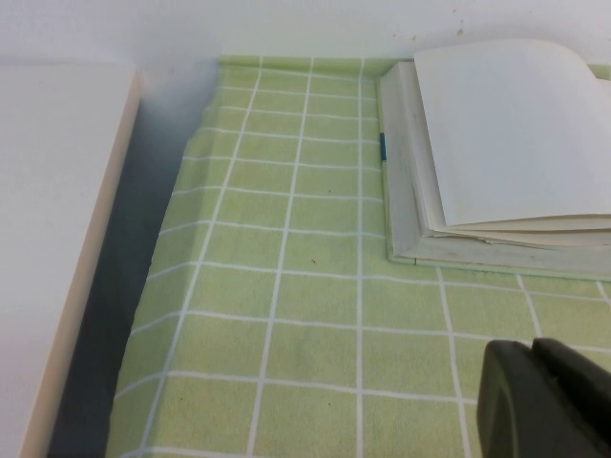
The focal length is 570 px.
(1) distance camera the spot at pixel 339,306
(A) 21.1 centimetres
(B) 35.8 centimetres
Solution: (B) 35.8 centimetres
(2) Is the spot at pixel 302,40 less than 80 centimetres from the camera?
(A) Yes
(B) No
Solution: (A) Yes
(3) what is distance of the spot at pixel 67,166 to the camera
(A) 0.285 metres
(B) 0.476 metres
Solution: (B) 0.476 metres
